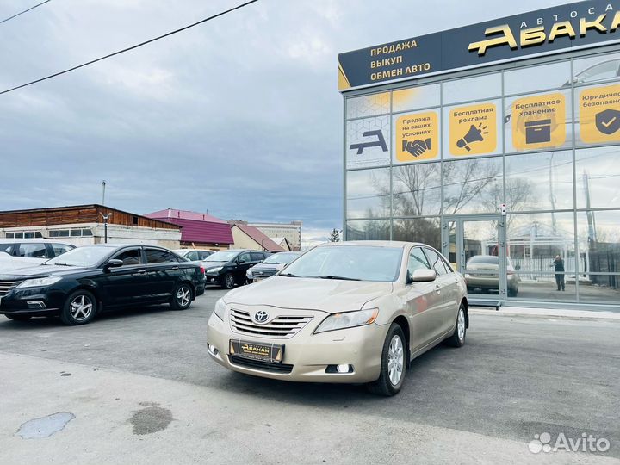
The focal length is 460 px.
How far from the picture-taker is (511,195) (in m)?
14.0

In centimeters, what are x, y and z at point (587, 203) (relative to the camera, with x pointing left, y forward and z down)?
(-787, 1309, -82)

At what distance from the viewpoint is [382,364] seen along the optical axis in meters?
4.27

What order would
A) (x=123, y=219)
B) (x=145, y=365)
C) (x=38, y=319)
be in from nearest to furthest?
(x=145, y=365), (x=38, y=319), (x=123, y=219)

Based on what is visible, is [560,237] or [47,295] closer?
[47,295]

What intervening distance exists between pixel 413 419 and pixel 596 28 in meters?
13.9

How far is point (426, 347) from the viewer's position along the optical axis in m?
5.43

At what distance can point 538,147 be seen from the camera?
13.8 meters

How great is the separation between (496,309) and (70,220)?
3391 cm

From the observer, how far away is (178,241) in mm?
45156

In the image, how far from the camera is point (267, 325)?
4.21m

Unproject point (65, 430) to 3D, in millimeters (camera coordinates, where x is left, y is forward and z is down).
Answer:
(1884, 3553, 1520)

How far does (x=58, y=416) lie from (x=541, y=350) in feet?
20.4

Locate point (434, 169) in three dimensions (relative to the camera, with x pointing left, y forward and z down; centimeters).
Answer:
(-408, 1516, -208)

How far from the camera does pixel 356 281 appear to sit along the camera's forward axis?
16.7 feet

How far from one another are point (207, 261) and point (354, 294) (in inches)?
561

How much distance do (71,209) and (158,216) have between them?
17.7 metres

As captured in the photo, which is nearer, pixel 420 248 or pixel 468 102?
pixel 420 248

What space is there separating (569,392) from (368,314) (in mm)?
2316

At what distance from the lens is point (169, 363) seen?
5590 mm

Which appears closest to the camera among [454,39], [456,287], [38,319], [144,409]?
[144,409]

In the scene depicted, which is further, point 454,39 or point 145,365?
point 454,39

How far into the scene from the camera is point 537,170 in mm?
13766
